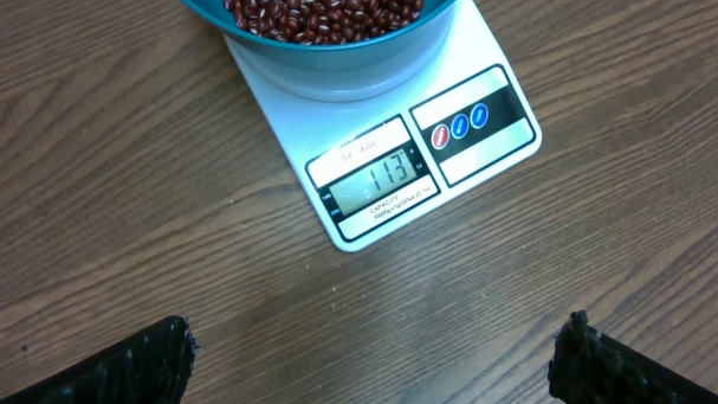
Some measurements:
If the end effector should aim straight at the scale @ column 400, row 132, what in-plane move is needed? Right 1.3 cm, up 0.7 cm
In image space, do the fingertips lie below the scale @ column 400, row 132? Yes
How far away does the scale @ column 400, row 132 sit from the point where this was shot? 23.7 cm
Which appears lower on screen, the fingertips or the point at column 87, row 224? The fingertips
